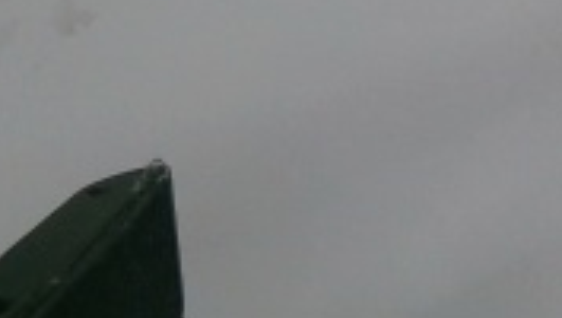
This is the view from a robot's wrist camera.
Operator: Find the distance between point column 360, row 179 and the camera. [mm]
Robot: 180 millimeters
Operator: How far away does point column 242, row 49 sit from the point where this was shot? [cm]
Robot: 21.5 centimeters
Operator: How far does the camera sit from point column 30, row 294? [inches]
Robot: 2.8 inches
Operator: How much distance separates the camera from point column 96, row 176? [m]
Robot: 0.191 meters
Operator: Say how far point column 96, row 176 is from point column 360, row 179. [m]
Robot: 0.070 meters
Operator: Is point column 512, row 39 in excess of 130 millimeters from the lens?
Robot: Yes
